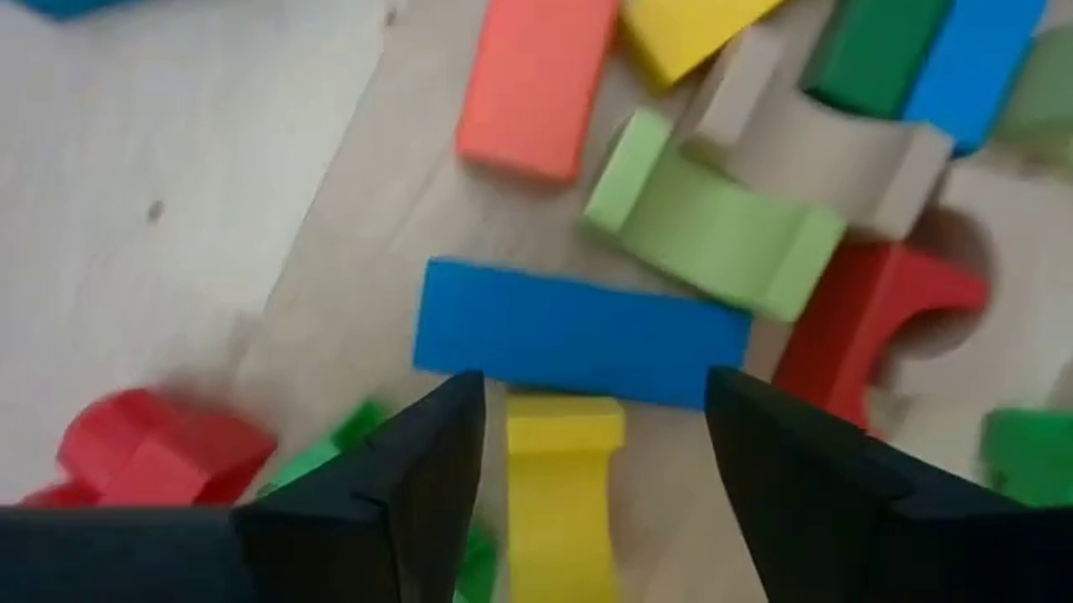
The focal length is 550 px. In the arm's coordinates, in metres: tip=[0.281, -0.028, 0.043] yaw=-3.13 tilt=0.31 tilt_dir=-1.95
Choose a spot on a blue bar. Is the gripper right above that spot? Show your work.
Blue bar: at (557, 334)
Spot straight below the gripper: (562, 369)
Error right in the picture ≈ -0.001 m
Error up in the picture ≈ 0.010 m
Picture right, in the arm's axes = (cos(yaw), sin(yaw)) = (cos(-3.13), sin(-3.13)) = (-1.000, -0.012)
Picture up, in the arm's axes = (-sin(yaw), cos(yaw)) = (0.012, -1.000)
Move = error right × picture right + error up × picture up = -0.001 × (-1.000, -0.012) + 0.010 × (0.012, -1.000) = (0.001, -0.010) m
Target = tip + move = (0.281, -0.028) + (0.001, -0.010) = (0.282, -0.038) m
Distance to move = √(0.001² + (-0.010)²) = 0.010 m
Lined up (within 0.02 m)? 0.010 < 0.02, so yes
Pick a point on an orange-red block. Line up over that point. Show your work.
Orange-red block: at (545, 36)
Spot straight below the gripper: (562, 369)
Error right in the picture ≈ -0.006 m
Error up in the picture ≈ 0.081 m
Picture right, in the arm's axes = (cos(yaw), sin(yaw)) = (cos(-3.13), sin(-3.13)) = (-1.000, -0.012)
Picture up, in the arm's axes = (-sin(yaw), cos(yaw)) = (0.012, -1.000)
Move = error right × picture right + error up × picture up = -0.006 × (-1.000, -0.012) + 0.081 × (0.012, -1.000) = (0.007, -0.081) m
Target = tip + move = (0.281, -0.028) + (0.007, -0.081) = (0.288, -0.109) m
Distance to move = √(0.007² + (-0.081)²) = 0.081 m
Already lined up (within 0.02 m)? 0.081 ≥ 0.02, so no
